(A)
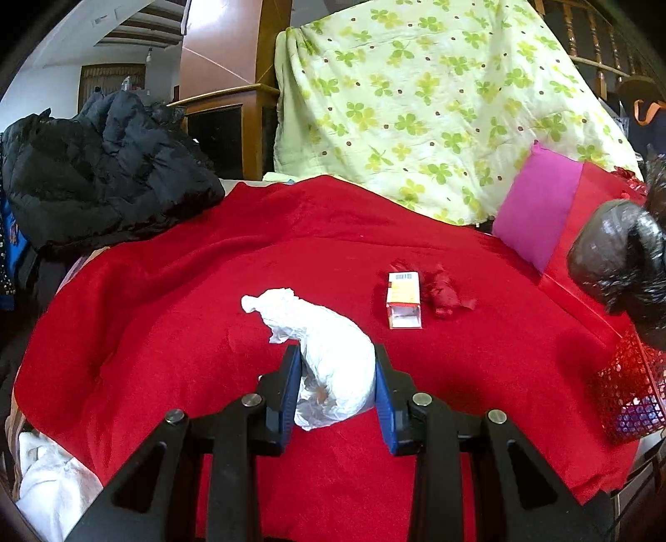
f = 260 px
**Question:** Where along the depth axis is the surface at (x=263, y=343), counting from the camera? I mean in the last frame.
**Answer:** 325 mm

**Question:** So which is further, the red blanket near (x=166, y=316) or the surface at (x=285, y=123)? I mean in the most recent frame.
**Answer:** the surface at (x=285, y=123)

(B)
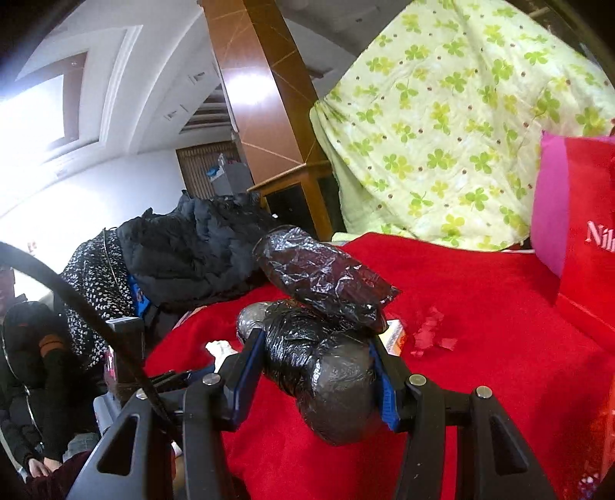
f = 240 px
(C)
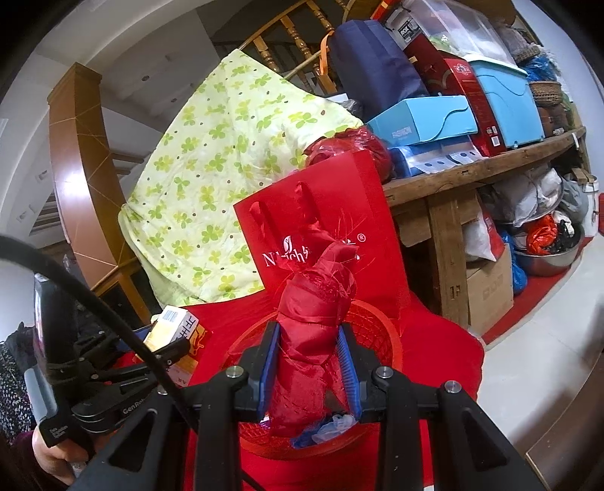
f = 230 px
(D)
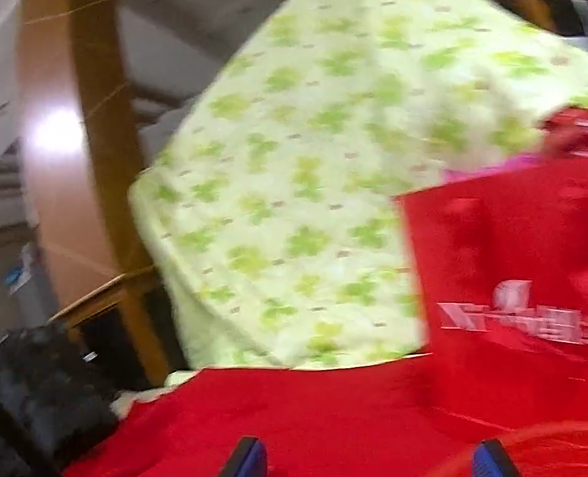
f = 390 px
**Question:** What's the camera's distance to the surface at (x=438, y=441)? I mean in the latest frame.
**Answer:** 451 mm

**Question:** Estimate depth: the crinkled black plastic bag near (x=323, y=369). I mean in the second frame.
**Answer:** 94 mm

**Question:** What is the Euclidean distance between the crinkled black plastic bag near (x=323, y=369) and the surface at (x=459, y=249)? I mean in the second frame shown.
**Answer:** 778 mm

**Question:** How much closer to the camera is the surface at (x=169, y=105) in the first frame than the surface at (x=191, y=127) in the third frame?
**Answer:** 358 mm

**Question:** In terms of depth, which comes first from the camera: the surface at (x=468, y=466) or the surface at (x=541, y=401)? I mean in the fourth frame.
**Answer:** the surface at (x=468, y=466)

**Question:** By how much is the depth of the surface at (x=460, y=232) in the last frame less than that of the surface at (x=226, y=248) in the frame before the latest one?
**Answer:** 814 mm

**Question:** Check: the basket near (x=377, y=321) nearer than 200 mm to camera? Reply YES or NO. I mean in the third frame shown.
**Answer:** NO

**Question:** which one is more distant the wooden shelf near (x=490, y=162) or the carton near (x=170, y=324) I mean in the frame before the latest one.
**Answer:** the wooden shelf

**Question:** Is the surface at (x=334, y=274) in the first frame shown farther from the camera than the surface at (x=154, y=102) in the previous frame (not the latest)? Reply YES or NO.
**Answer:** NO

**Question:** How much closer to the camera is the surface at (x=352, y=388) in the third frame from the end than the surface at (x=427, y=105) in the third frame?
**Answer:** 295 mm

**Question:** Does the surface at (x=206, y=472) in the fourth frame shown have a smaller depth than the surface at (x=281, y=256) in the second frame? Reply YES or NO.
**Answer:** NO

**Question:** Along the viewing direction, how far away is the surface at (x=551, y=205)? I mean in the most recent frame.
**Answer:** 284 mm

